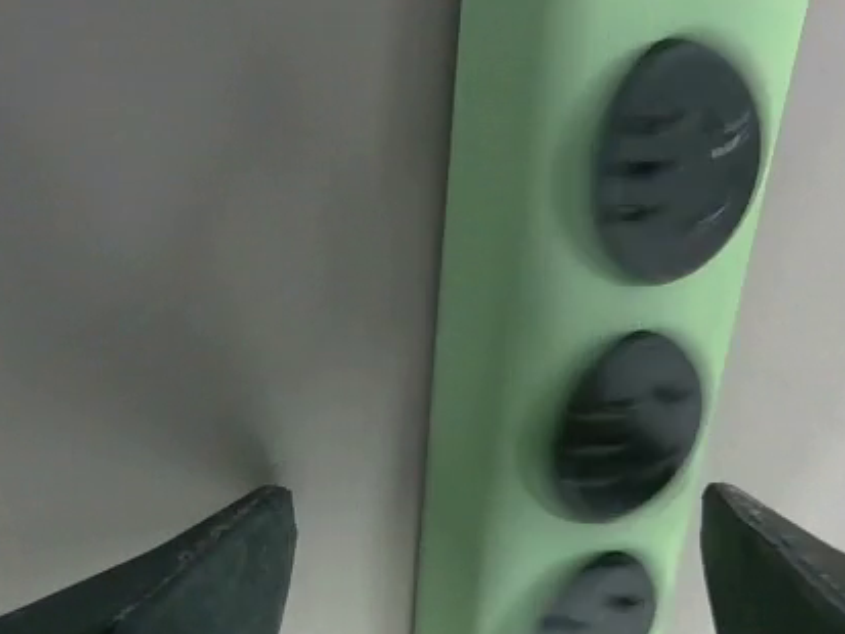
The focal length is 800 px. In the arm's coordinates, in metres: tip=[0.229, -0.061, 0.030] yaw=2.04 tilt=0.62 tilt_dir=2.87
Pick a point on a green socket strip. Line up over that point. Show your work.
Green socket strip: at (631, 37)
Where the gripper would land: (494, 504)
Gap right in the picture ~ 0.012 m
Gap up in the picture ~ 0.079 m
Picture right, in the arm's axes = (cos(yaw), sin(yaw)) = (cos(2.04), sin(2.04)) = (-0.452, 0.892)
Picture up, in the arm's axes = (-sin(yaw), cos(yaw)) = (-0.892, -0.452)
Move = gap right * picture right + gap up * picture up = 0.012 * (-0.452, 0.892) + 0.079 * (-0.892, -0.452) = (-0.076, -0.025) m
New position = tip + move = (0.229, -0.061) + (-0.076, -0.025) = (0.153, -0.086) m
Length of the move = sqrt((-0.076)**2 + (-0.025)**2) = 0.080 m
Lined up before moving (within 0.02 m)? 0.080 >= 0.02, so no
